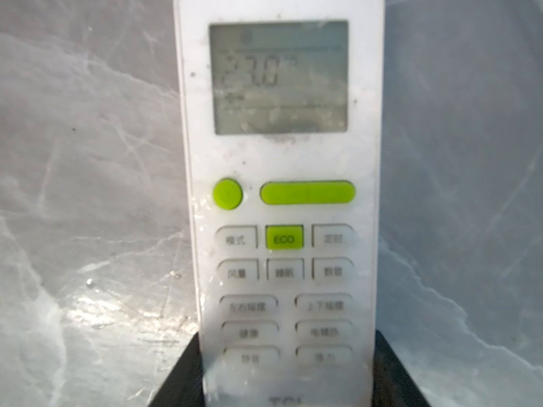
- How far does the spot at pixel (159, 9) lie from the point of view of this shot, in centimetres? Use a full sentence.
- The camera is separated from the spot at pixel (159, 9) by 8.4 centimetres.
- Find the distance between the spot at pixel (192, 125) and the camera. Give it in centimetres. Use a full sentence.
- The spot at pixel (192, 125) appears at a camera distance of 7.2 centimetres.
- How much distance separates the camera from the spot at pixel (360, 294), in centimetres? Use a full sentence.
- In this image, the depth of the spot at pixel (360, 294) is roughly 7.6 centimetres.
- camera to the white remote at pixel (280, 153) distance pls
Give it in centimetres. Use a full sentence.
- In this image, the depth of the white remote at pixel (280, 153) is roughly 7.1 centimetres.
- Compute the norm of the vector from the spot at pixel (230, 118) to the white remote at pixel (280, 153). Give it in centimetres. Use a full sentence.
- Measured in 3D, the distance from the spot at pixel (230, 118) to the white remote at pixel (280, 153) is 1.6 centimetres.
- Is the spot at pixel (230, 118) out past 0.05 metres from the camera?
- Yes.
